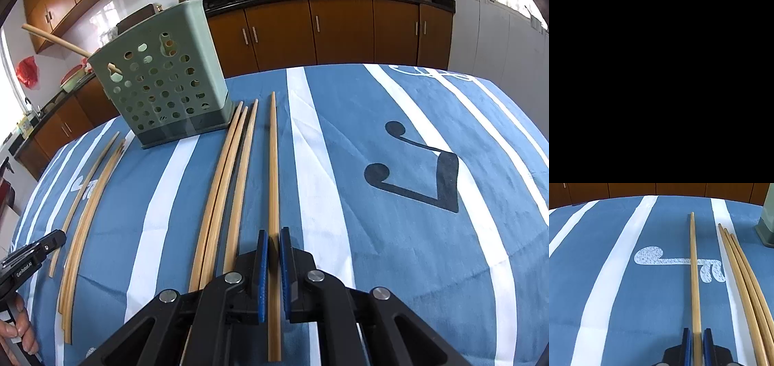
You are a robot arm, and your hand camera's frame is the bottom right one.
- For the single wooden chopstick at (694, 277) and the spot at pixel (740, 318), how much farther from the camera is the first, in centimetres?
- Approximately 3.0 centimetres.
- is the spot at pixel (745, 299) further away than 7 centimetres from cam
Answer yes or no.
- Yes.
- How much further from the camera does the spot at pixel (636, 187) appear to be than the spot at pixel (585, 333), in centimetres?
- by 108.2 centimetres
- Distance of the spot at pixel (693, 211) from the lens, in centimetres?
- The camera is 27.2 centimetres from the spot at pixel (693, 211).
